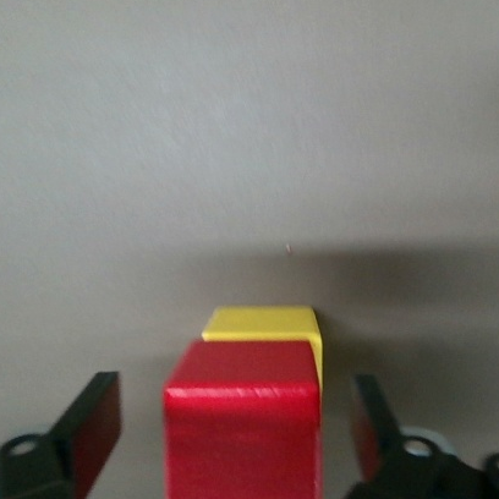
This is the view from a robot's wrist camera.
Q: Is the yellow block seen at (232,323) less than 9 cm from where the fingers end?
A: yes
Q: Robot, how far are your fingertips from the red block seen at (241,399)? Reply in plain English.
A: The distance separating the red block seen at (241,399) from the fingertips is 1.5 cm.
